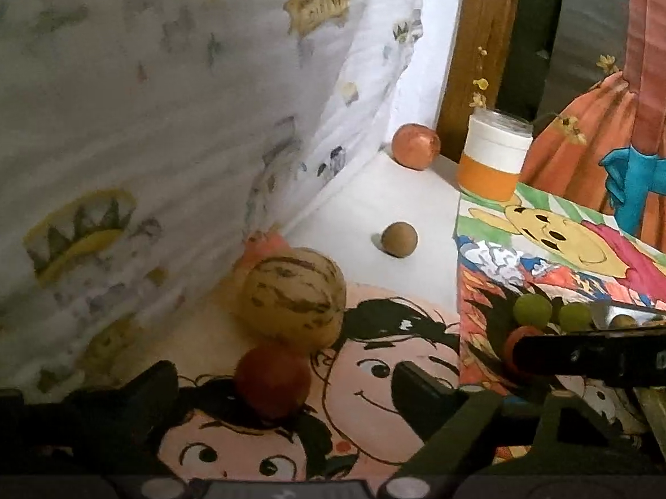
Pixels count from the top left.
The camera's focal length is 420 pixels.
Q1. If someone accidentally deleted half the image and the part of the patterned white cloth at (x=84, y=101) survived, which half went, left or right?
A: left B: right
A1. B: right

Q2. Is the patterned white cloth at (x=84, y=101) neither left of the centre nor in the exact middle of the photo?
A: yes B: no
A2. B: no

